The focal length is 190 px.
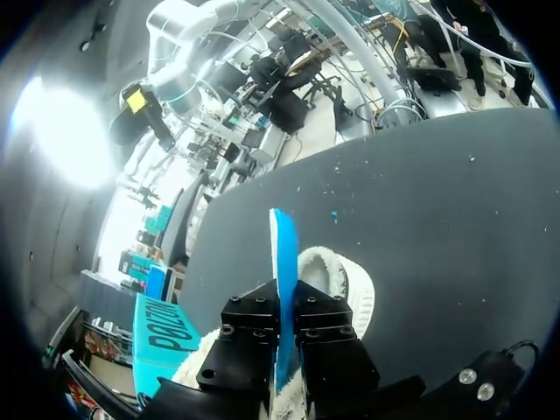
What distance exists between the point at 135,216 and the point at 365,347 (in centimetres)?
563.0

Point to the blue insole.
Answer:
(282, 246)

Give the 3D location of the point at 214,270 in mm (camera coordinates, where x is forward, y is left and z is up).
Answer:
(383, 167, -122)

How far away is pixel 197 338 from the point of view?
0.985 ft

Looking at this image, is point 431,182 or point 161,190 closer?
point 431,182

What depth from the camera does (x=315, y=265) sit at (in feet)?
0.49

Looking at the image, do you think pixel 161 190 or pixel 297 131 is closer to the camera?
pixel 297 131

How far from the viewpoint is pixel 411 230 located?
13.7 centimetres

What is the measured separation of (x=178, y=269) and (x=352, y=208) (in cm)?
125.5

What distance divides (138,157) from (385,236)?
144.8cm

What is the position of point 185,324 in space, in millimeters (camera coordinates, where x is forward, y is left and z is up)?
(352, 257, -269)

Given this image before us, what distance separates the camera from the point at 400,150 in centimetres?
17.4

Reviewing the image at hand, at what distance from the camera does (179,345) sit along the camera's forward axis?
0.23 metres

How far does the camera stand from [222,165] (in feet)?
10.04

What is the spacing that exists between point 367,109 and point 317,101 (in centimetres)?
151.2

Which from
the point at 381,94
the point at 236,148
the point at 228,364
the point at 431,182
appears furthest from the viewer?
the point at 236,148

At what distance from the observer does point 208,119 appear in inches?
68.22

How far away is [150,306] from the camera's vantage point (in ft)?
1.15
